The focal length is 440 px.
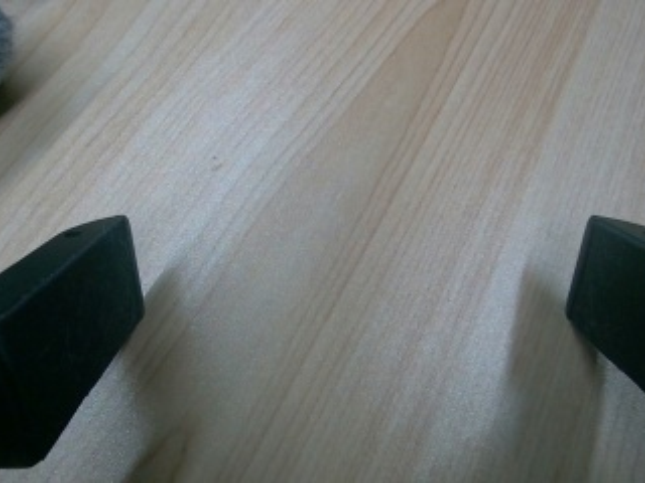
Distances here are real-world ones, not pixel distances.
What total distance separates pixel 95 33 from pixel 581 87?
0.138m

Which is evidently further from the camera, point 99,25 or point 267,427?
point 99,25

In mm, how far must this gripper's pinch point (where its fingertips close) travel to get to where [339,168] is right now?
21

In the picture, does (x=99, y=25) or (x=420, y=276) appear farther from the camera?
(x=99, y=25)

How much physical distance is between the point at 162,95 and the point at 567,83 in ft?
0.362

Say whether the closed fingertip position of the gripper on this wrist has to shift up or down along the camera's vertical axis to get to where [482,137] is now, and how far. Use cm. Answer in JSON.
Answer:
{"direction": "up", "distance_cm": 2.9}

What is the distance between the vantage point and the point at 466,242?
10.1cm

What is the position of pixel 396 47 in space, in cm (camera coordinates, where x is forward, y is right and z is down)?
(12.4, 2.1, -5.5)

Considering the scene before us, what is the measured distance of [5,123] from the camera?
0.113 metres

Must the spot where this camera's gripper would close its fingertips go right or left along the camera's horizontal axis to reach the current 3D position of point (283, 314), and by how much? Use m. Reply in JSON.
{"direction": "left", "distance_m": 0.019}

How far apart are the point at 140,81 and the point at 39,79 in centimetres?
2.8

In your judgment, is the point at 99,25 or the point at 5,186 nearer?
the point at 5,186

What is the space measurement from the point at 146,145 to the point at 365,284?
66 millimetres

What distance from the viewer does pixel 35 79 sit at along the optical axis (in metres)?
0.119

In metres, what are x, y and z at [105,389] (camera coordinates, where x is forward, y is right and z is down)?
(0.088, -0.044, 0.030)

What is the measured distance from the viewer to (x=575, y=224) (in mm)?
103

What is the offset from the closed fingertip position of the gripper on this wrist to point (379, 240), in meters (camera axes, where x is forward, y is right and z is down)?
(-0.010, 0.003, -0.002)

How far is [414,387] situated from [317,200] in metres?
0.047

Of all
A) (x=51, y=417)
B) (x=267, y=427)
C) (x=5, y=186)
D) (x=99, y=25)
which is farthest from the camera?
(x=99, y=25)

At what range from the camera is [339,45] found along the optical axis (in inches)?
4.88

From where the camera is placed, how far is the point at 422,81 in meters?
0.119

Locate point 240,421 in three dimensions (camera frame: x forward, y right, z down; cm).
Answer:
(8.6, -1.6, 3.5)

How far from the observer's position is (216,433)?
0.279 feet

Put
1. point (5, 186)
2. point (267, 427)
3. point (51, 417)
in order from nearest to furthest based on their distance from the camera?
point (51, 417) → point (267, 427) → point (5, 186)

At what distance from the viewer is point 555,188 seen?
107mm

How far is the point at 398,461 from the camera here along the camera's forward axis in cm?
8.3

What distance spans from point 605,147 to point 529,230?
3.4 cm
